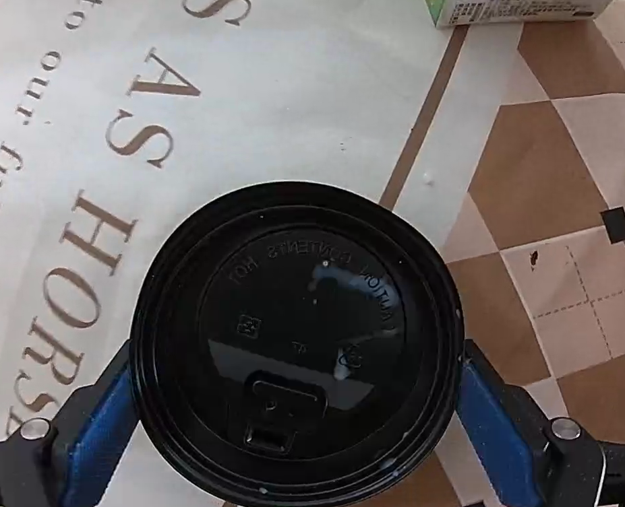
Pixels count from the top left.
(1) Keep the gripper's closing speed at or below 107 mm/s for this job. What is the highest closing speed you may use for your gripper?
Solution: 107 mm/s.
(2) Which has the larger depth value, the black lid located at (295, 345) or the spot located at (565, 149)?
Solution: the spot located at (565, 149)
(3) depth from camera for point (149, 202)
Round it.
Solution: Roughly 0.14 m.
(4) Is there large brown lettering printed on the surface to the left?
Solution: Yes, large brown letters are printed there.
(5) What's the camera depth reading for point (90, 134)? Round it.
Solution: Estimated at 0.14 m.
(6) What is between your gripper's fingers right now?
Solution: A cup with a black lid.
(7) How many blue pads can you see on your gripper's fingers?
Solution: There are two blue pads.
